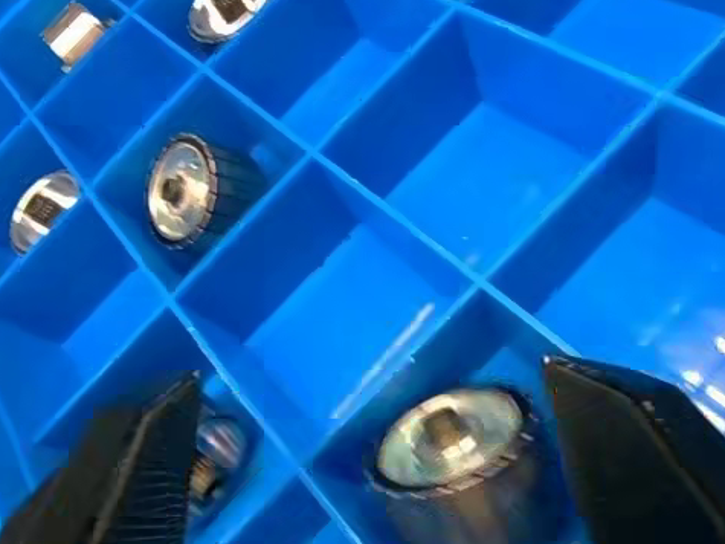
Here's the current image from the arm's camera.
Input: Which of the spot at (525,191) or the spot at (699,57) is the shorter distance from the camera? Reply in plain English.
Output: Between the spot at (525,191) and the spot at (699,57), the one more in the foreground is the spot at (699,57).
Input: Is the spot at (206,43) in front of the spot at (115,497), as seen from the camera? Write 1 for yes and 0 for no.
Output: 0
Input: Which one is deeper in the image, the spot at (417,506) or the spot at (330,278)? Reply in plain English.
Output: Between the spot at (417,506) and the spot at (330,278), the one that lies farther from the camera is the spot at (330,278).
Input: Depth reading at the spot at (251,310)? Roughly is fine. Reply in plain English.
Output: Seen from the camera, the spot at (251,310) lies at a depth of 17 cm.
Input: distance between the spot at (206,43) and the spot at (525,191)? Roughly is fine. Reply in plain English.
Output: As the crow flies, the spot at (206,43) to the spot at (525,191) is 13 cm.
Input: How far would I have to move to get from the spot at (699,57) to the spot at (115,497) in a straight line? Roughly is fine. Reply in plain English.
Output: The spot at (699,57) and the spot at (115,497) sit about 13 cm from each other.
